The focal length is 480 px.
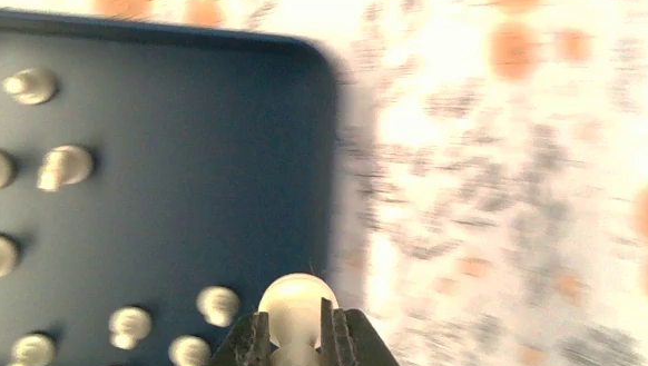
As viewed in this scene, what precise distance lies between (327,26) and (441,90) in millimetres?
69

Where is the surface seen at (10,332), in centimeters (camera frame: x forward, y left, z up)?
(21.7, 14.8, -7.0)

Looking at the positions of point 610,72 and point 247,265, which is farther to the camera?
point 610,72

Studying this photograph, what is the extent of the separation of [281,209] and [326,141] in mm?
41

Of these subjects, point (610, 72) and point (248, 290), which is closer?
point (248, 290)

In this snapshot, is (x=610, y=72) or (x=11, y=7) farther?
(x=610, y=72)

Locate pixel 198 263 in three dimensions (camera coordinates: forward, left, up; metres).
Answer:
(0.234, 0.062, -0.039)

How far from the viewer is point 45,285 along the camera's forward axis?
21.8 centimetres

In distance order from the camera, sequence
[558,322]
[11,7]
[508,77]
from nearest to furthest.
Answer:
1. [11,7]
2. [508,77]
3. [558,322]

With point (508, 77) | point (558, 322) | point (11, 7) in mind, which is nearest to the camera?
point (11, 7)

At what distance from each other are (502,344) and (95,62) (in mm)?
264

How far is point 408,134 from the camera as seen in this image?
0.252 m

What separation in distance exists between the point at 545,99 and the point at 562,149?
31mm

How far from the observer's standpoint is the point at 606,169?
28.4 centimetres

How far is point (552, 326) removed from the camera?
0.289 m

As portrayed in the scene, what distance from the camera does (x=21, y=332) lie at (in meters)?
0.218

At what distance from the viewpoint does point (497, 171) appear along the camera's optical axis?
0.877 feet

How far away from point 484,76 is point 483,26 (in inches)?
1.03

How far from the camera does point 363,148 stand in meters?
0.248

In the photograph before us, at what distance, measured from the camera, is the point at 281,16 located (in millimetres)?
229

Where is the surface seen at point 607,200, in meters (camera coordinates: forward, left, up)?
(0.287, -0.164, -0.010)

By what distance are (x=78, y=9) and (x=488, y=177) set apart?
22.3 cm

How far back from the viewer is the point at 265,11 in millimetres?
227
